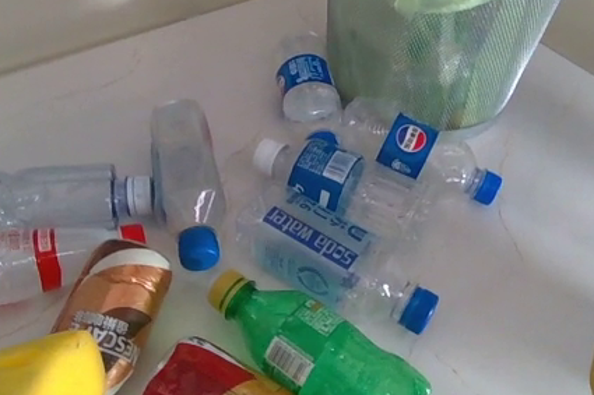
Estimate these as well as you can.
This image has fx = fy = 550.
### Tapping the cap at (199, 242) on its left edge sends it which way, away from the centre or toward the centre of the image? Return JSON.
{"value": "toward the centre"}

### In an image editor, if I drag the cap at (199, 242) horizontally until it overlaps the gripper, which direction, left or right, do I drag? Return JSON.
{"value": "right"}

